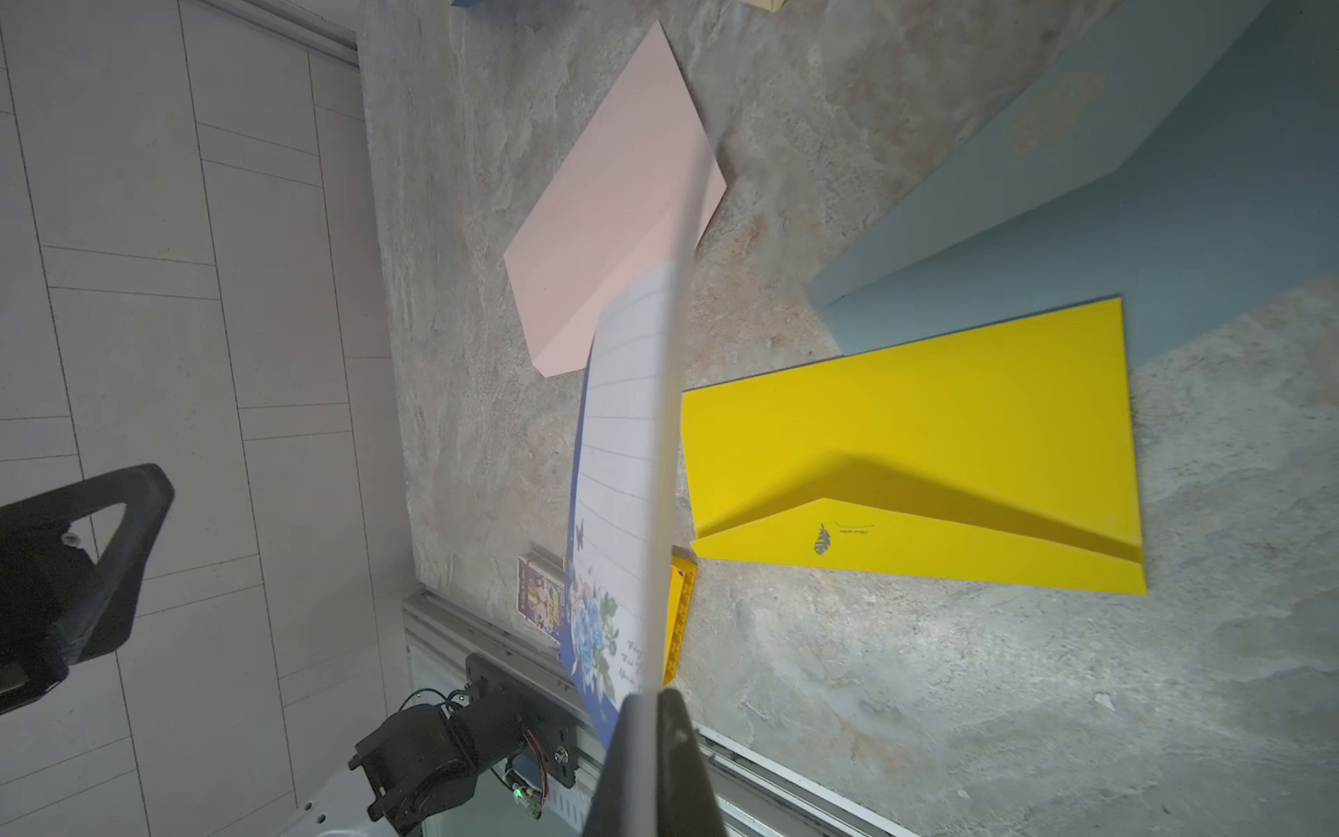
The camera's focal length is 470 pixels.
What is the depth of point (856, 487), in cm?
25.9
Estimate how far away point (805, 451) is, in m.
0.277
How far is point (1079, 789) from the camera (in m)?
0.210
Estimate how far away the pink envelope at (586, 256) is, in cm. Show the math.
True size ≈ 22.7 cm
Edges: (527, 348), (690, 97)
Apparent size = sqrt((690 - 527)^2 + (348 - 97)^2) = 299 px
Distance from the camera = focal length * true size / apparent size = 470 * 22.7 / 299 = 35.7 cm
